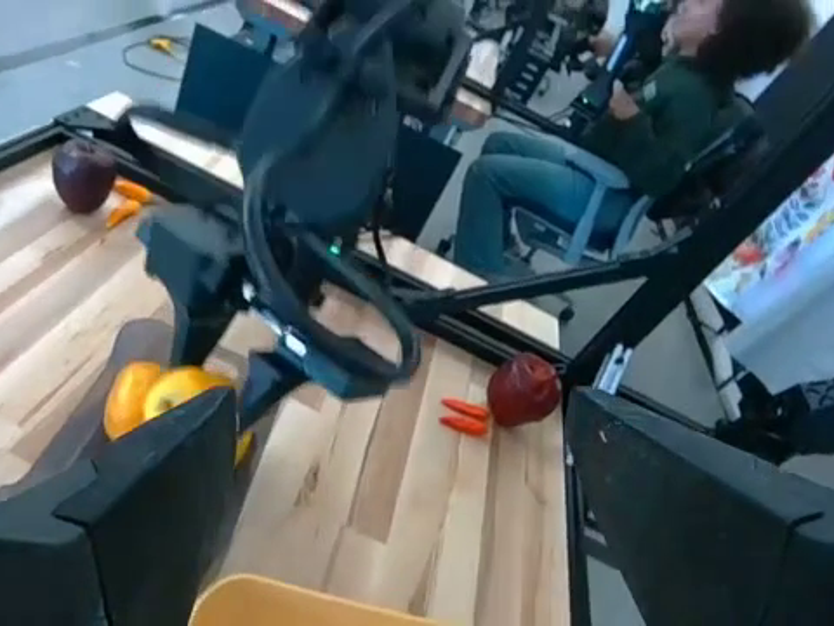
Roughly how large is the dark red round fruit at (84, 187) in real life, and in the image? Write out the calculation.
Physical size ~ 7.7 cm
Opposite edges: (84, 141), (84, 213)
Apparent size = 213 - 141 = 72 px
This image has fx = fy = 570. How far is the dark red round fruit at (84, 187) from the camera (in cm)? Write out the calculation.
Depth = focal length * physical size / apparent size = 570 * 7.7 / 72 = 61.0 cm
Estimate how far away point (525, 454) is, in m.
0.637
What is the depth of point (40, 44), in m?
2.698
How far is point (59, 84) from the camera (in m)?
2.520
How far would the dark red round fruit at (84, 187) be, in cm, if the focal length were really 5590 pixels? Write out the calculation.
Depth = focal length * physical size / apparent size = 5590 * 7.7 / 72 = 597.8 cm
